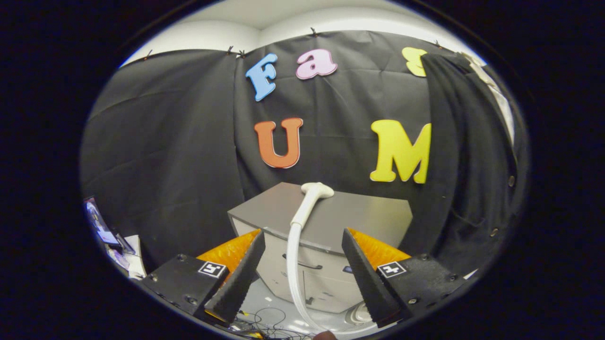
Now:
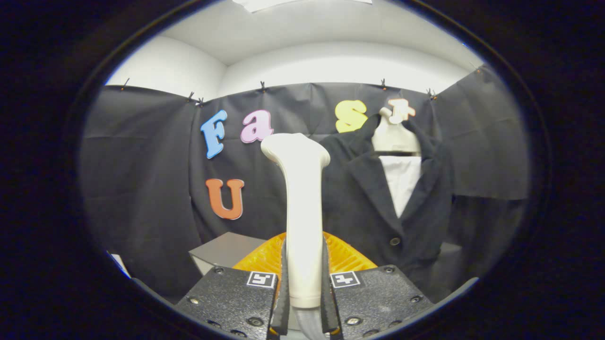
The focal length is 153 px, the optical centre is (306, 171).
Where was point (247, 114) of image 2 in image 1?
[301, 54]
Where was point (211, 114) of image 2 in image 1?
[256, 60]
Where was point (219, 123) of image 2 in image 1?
[268, 65]
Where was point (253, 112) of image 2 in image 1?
[308, 51]
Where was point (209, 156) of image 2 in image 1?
[258, 98]
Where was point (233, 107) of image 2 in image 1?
[283, 50]
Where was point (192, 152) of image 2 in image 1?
[236, 98]
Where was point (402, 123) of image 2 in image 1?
out of view
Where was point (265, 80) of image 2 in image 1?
[315, 28]
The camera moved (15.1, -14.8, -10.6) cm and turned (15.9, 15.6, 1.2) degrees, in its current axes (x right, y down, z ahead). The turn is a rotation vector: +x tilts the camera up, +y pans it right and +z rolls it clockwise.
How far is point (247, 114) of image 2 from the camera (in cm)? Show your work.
Match in image 1: (301, 54)
Lens distortion: too large to triangulate
Depth by eye ≈ 83.9 cm
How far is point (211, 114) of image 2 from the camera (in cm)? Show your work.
Match in image 1: (256, 60)
Lens distortion: too large to triangulate
Depth by eye ≈ 88.0 cm
